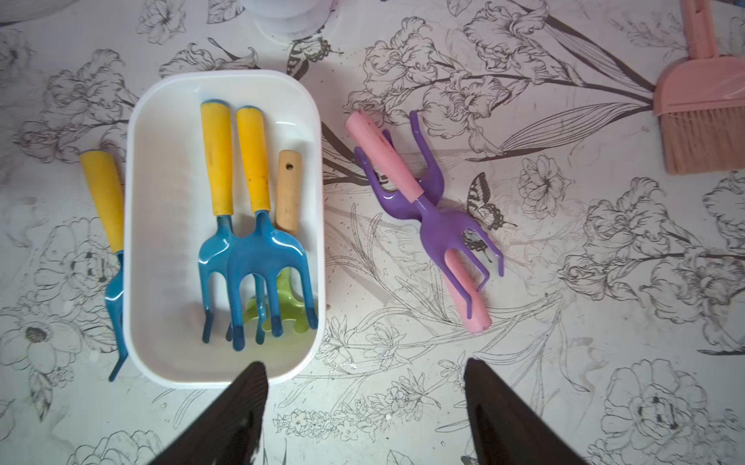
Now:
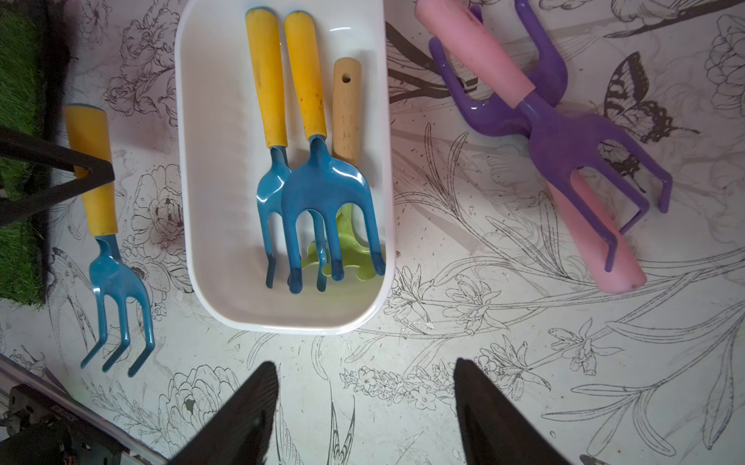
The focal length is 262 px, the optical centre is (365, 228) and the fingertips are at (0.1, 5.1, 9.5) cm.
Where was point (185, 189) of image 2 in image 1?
[128, 247]
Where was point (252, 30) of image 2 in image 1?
[207, 118]
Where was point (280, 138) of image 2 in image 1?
[227, 208]
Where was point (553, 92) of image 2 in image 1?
[435, 194]
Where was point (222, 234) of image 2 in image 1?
[160, 291]
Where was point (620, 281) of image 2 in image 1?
[477, 324]
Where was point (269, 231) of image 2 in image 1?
[209, 288]
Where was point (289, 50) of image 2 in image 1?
[240, 137]
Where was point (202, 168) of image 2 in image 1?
[146, 234]
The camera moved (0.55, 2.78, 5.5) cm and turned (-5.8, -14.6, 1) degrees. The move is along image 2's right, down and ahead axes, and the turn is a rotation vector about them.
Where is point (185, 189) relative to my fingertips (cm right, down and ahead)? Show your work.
Match in image 1: (128, 247)
Lens distortion: small
Corrected for the turn = (128, 247) rotated by (5.8, 14.6, -1) degrees = (229, 222)
Parallax in x = 229 - 185 = 44 px
Pixels from centre = 229 - 365 = -136 px
Depth = (focal length * move right - pixels from centre * move ahead) / parallax = (262 * 0.55 - (-136) * 5.5) / 44 = (144.1 - (-748)) / 44 = 892.1 / 44 = 20.3 cm
Right of the camera ≈ -14.0 cm
Down from the camera ≈ -2.8 cm
From the fingertips = (right, down, depth) - fingertips = (-14.0, -2.8, 20.3) - (0.1, 5.1, 9.5) = (-14.1, -7.9, 10.8) cm
If I closed now, would that point be between the fingertips? no
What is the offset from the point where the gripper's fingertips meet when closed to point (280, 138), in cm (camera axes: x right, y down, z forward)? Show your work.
Match in image 1: (227, 208)
Lens distortion: small, but non-square pixels can throw off triangulation
Depth by eye ≈ 22.1 cm
Right of the camera ≈ -7.2 cm
Down from the camera ≈ -7.0 cm
From the fingertips = (right, down, depth) - fingertips = (-7.2, -7.0, 22.1) - (0.1, 5.1, 9.5) = (-7.3, -12.1, 12.6) cm
If I closed now, would that point be between the fingertips? no
